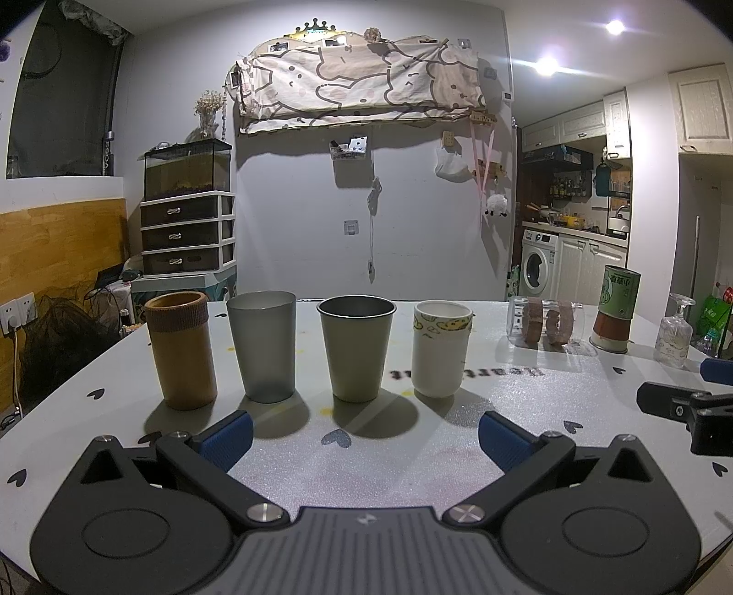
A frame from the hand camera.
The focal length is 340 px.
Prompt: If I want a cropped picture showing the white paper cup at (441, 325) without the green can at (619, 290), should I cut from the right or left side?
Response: right

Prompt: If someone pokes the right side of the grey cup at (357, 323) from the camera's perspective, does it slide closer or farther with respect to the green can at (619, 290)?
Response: farther

